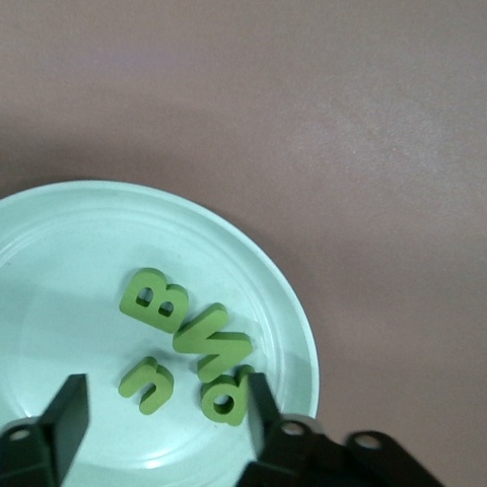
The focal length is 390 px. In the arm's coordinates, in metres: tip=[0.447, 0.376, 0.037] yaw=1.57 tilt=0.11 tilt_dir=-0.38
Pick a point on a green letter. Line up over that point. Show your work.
Green letter: pixel (157, 303)
Going straight down, the gripper lands at: (173, 350)
Offset right in the image ≈ -0.007 m
Offset up in the image ≈ 0.025 m
Image right, in the arm's axes = (cos(yaw), sin(yaw)) = (cos(1.57), sin(1.57)) = (0.001, 1.000)
Image up, in the arm's axes = (-sin(yaw), cos(yaw)) = (-1.000, 0.001)
Move = offset right × image right + offset up × image up = -0.007 × (0.001, 1.000) + 0.025 × (-1.000, 0.001) = (-0.025, -0.007) m
Goal = tip + move = (0.447, 0.376) + (-0.025, -0.007) = (0.422, 0.369) m
Length of the move = √((-0.025)² + (-0.007)²) = 0.026 m
Lined up already (within 0.02 m)? 0.026 ≥ 0.02, so no
